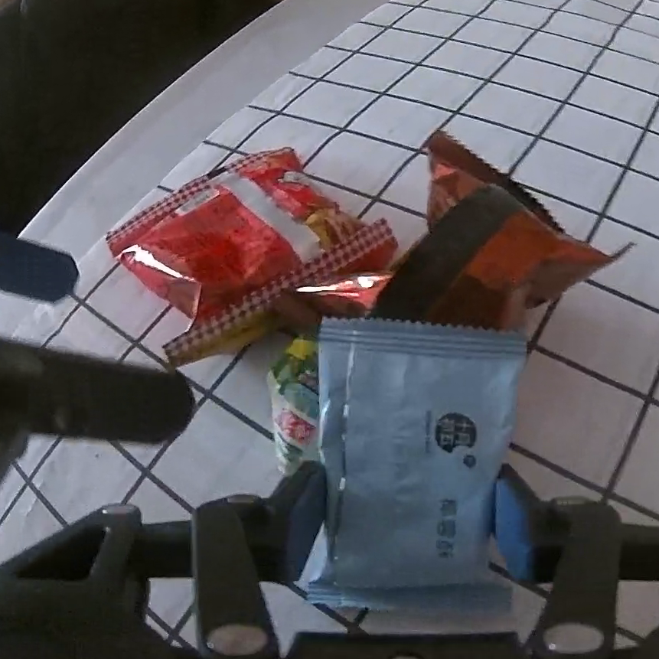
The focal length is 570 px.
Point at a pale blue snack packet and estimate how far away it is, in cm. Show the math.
Pixel: (418, 403)
Endpoints: (322, 460), (496, 473)
Apparent size = √((496 − 322)² + (473 − 460)²) = 174 px
Physical size ≈ 4.2 cm
Depth = focal length × physical size ÷ apparent size = 570 × 4.2 ÷ 174 = 13.8 cm
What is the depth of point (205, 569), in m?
0.070
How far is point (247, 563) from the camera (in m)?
0.073
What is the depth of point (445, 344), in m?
0.137
